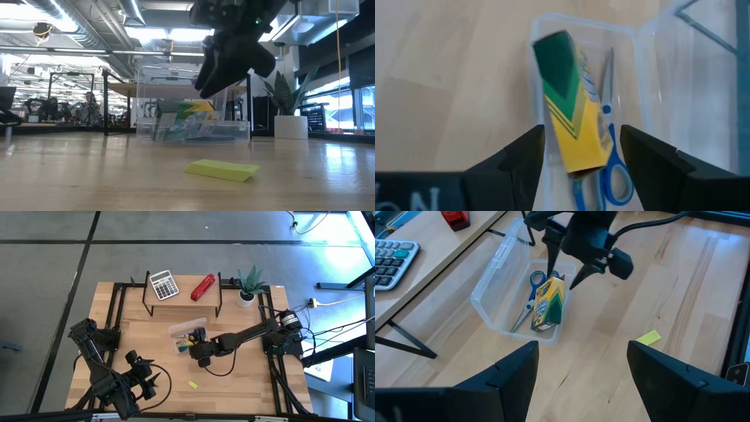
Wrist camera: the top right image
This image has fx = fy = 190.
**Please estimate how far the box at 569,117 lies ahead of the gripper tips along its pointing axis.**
1 in

